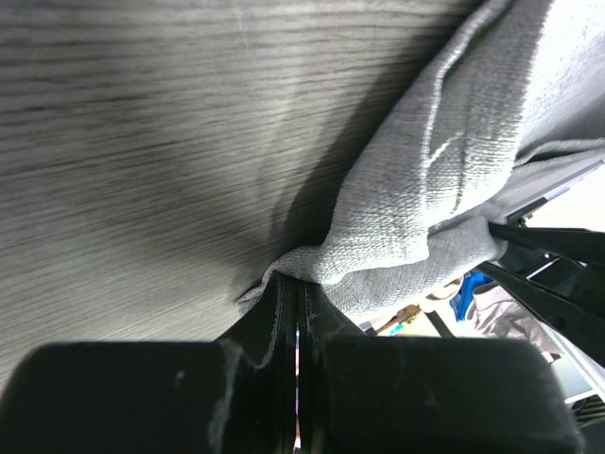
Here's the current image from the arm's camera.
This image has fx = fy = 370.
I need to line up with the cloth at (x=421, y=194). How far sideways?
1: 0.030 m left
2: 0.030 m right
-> 2
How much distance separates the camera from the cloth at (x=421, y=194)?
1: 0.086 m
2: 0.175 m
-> 1
